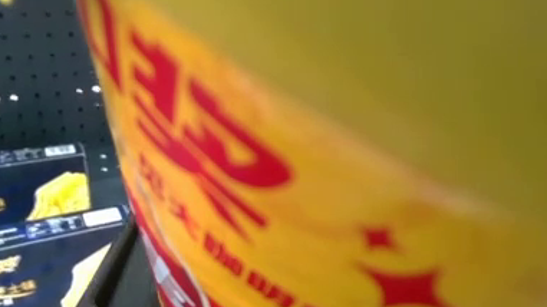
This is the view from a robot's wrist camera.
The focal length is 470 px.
farther object (the spot at pixel [40, 91] | the spot at pixel [71, 273]) = the spot at pixel [40, 91]
the spot at pixel [63, 250] depth value = 42 centimetres
the spot at pixel [59, 155] to the spot at pixel [40, 91] straight line = 12 centimetres
deeper of the spot at pixel [20, 241] and the spot at pixel [59, 155] = the spot at pixel [59, 155]
